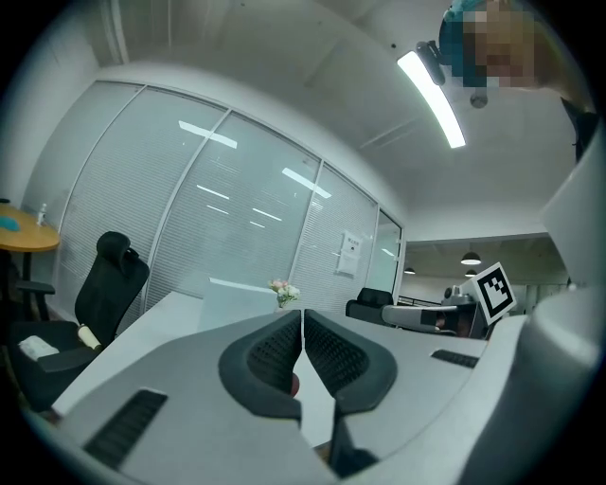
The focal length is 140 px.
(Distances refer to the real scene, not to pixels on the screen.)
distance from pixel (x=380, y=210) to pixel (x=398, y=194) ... 0.83 meters
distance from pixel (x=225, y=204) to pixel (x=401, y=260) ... 2.94 meters
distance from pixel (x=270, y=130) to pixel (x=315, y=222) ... 1.07 meters
